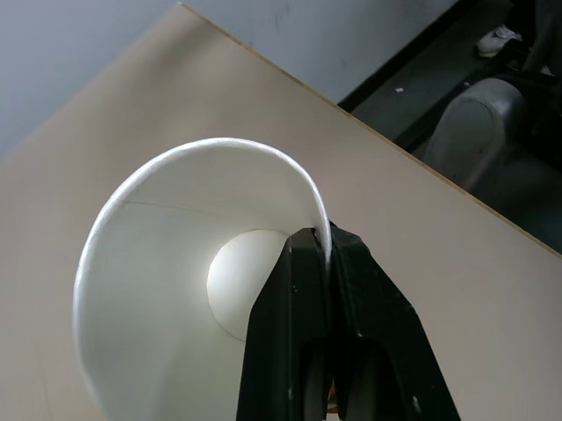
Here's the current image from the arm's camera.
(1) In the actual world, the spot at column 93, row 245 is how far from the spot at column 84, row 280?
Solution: ~8 millimeters
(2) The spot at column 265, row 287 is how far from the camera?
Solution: ~69 millimeters
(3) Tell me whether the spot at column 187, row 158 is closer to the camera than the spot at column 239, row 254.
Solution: Yes
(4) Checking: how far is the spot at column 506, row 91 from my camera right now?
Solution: ~376 millimeters
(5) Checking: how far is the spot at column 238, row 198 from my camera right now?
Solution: ~117 millimeters
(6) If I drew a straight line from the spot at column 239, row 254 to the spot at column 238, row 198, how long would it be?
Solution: ~35 millimeters
